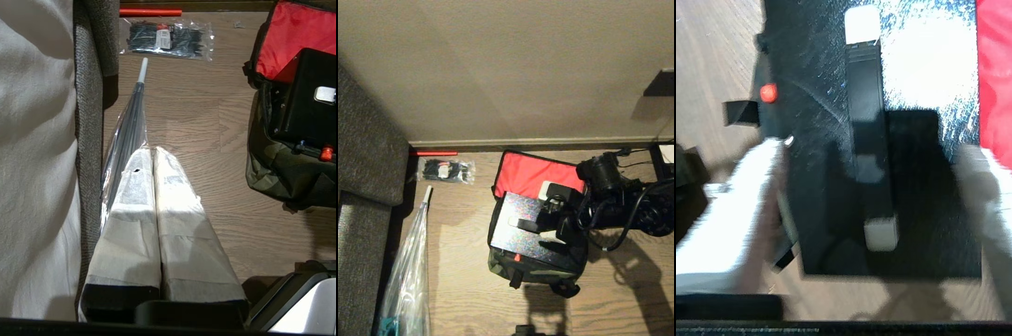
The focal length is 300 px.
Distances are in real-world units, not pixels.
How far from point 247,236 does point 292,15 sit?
1.658 ft

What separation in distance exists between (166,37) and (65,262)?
641 mm

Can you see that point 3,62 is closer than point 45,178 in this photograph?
Yes

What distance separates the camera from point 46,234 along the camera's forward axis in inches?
8.78

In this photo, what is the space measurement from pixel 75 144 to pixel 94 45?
0.736ft

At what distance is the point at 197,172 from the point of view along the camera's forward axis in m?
0.687

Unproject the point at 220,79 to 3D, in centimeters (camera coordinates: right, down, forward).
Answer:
(11.8, -20.9, 74.4)

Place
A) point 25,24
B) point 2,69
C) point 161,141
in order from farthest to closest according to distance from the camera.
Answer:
point 161,141 > point 25,24 > point 2,69

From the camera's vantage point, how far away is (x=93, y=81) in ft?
1.508

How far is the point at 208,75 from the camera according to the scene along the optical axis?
744mm

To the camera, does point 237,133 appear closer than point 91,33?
No

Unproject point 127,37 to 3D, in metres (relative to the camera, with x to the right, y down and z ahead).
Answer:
(-0.103, -0.323, 0.743)

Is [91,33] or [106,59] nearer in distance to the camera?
[91,33]

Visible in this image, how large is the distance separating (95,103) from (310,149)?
1.287 feet

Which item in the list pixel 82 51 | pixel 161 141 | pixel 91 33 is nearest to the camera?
pixel 82 51

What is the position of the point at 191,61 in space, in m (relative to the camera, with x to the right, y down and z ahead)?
(0.052, -0.257, 0.747)

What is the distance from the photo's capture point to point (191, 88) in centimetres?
73.3

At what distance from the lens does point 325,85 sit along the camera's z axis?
0.583 meters

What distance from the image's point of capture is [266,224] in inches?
26.61

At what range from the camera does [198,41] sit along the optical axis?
29.85 inches

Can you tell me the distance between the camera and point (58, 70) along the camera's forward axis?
26.6 centimetres

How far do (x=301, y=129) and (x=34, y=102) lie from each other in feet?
1.586

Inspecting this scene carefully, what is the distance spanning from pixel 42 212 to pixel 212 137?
21.21 inches
